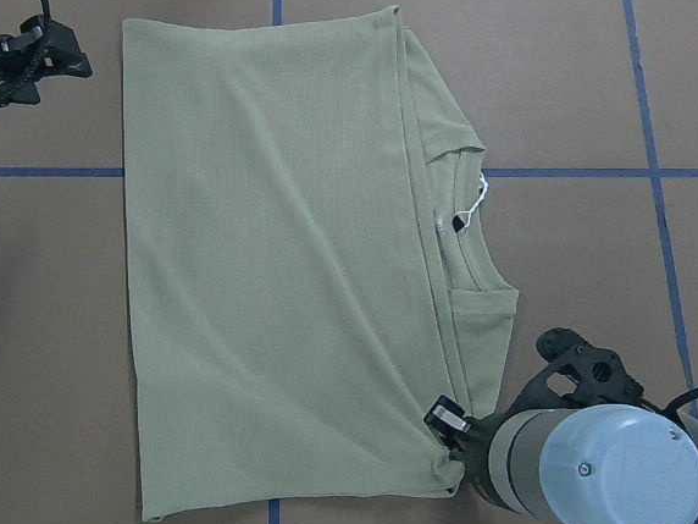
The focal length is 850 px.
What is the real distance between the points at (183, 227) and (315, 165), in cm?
15.2
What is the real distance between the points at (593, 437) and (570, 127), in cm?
54.4
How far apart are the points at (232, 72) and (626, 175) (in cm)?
43.1
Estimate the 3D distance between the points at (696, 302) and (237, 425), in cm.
47.4
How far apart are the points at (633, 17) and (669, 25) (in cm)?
4.0
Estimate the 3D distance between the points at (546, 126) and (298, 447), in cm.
44.3
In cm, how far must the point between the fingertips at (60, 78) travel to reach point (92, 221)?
16.7
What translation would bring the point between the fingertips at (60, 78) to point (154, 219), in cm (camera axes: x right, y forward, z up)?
6.8, 9.6, -12.0
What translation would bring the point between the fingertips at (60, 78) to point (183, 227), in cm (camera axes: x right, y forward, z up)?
9.8, 9.9, -12.8
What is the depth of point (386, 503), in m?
0.778
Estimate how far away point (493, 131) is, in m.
0.920
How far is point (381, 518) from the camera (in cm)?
77.2
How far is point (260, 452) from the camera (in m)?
0.771
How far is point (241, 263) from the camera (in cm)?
85.2
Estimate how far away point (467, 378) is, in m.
0.817
